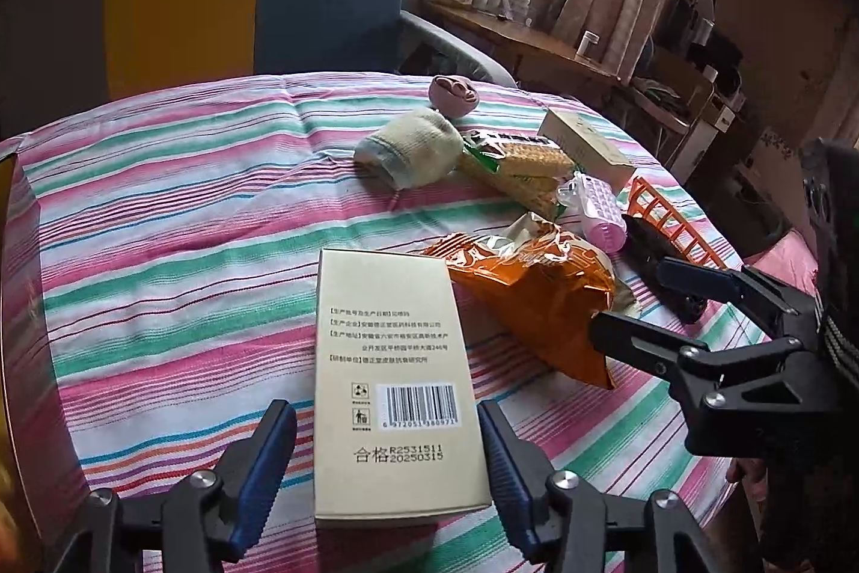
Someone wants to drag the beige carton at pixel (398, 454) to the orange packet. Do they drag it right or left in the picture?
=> Right
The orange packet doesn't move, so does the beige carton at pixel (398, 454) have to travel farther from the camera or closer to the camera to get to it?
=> Farther
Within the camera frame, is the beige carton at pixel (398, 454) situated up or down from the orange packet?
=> Down
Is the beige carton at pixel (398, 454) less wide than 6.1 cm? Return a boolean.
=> True
